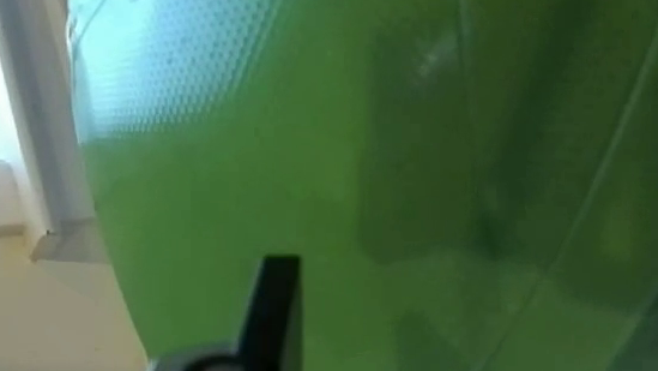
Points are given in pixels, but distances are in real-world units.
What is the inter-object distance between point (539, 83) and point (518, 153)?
14 millimetres

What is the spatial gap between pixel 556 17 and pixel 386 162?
0.155ft

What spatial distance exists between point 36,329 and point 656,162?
0.59m

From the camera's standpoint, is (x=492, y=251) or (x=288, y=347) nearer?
(x=288, y=347)

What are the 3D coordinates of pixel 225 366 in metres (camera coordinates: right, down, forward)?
(-0.014, 0.024, 0.117)

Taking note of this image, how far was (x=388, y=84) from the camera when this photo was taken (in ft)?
0.58

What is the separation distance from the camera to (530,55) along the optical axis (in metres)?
0.16

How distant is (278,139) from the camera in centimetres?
20.2

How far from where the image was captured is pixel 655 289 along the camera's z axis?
15.4cm

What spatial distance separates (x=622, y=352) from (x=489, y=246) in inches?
1.26

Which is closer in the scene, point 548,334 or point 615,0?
point 615,0

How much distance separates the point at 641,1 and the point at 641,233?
0.04 m

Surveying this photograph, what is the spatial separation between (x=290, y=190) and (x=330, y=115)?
0.075 feet

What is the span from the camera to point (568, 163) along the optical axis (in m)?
0.16

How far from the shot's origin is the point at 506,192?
0.550 ft

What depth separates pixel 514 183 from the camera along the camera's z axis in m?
0.17

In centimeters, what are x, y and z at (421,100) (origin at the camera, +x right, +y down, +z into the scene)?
(1.8, -1.7, 17.3)

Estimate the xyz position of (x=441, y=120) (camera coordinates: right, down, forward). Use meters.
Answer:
(0.022, -0.013, 0.171)

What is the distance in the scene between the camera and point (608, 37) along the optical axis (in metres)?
0.15

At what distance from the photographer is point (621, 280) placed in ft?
0.52
